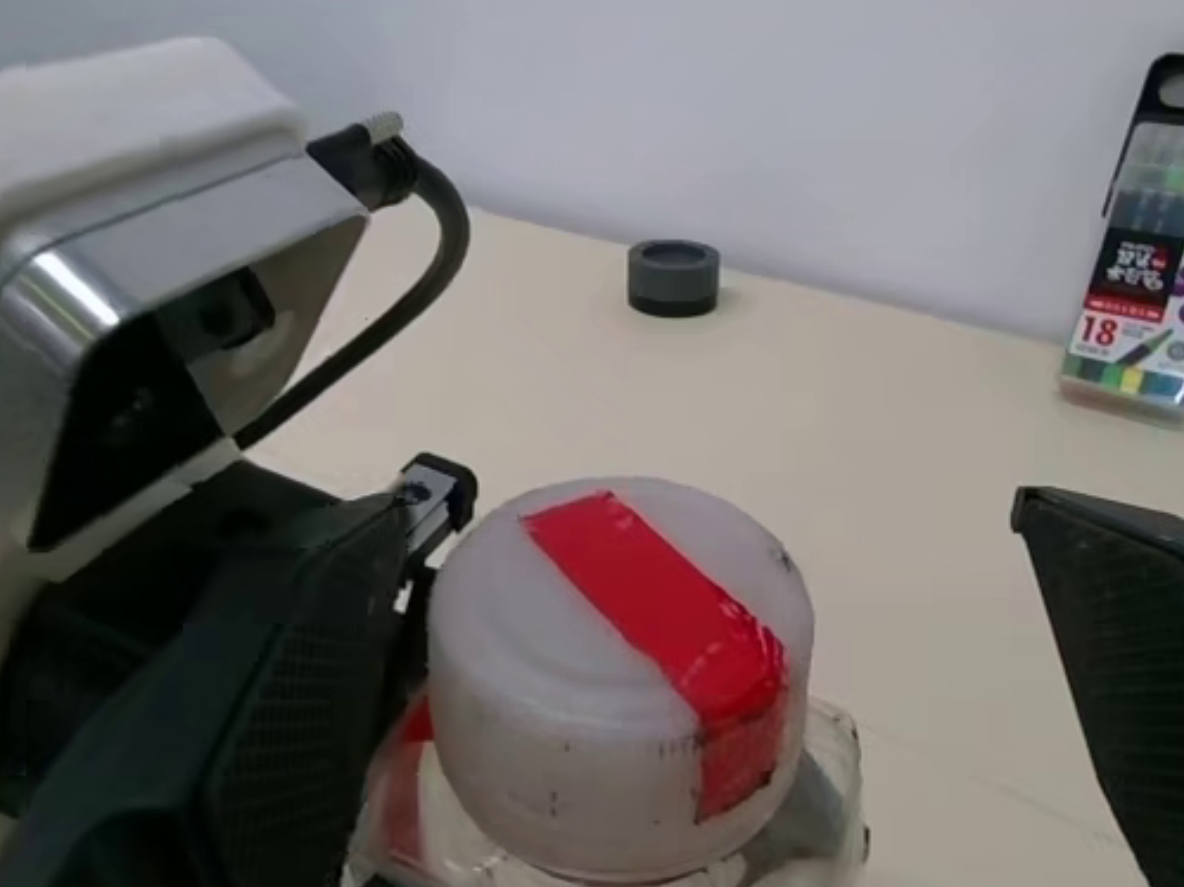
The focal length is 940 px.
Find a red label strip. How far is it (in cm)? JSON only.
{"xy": [715, 653], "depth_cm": 8.2}
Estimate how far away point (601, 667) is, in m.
0.08
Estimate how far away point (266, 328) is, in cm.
11.4
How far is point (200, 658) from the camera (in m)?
0.07
